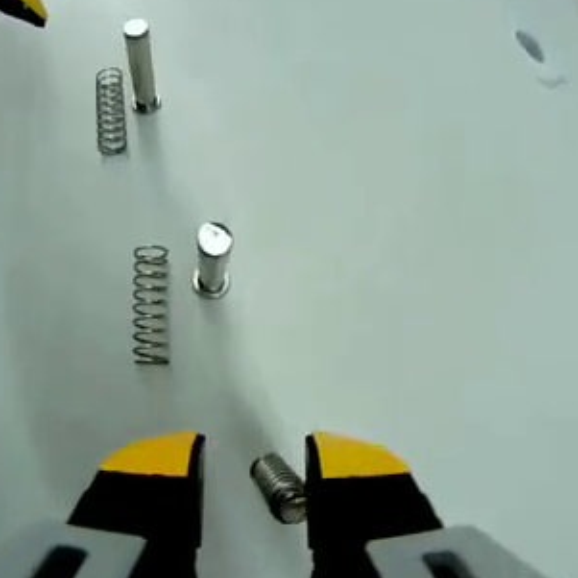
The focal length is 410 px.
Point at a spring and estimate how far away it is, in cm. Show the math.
Position in the image: (148, 304)
Edge pixels: (150, 246), (150, 363)
Apparent size = 363 − 246 = 117 px
True size ≈ 5.4 cm
Distance = focal length × true size / apparent size = 410 × 5.4 / 117 = 18.9 cm
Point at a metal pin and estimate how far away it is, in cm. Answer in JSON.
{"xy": [137, 31], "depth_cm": 15.7}
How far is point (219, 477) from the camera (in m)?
0.157
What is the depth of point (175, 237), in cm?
19.0
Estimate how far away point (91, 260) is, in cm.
18.1
